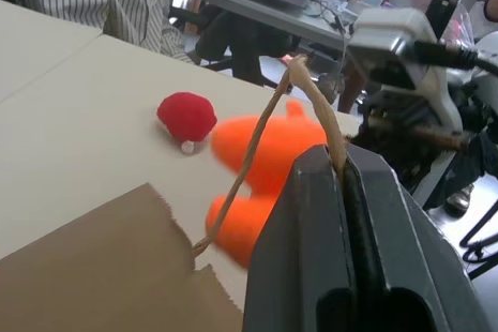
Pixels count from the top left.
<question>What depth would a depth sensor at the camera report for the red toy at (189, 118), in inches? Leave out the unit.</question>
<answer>18.2</answer>
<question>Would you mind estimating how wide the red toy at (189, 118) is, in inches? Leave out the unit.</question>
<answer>2.4</answer>
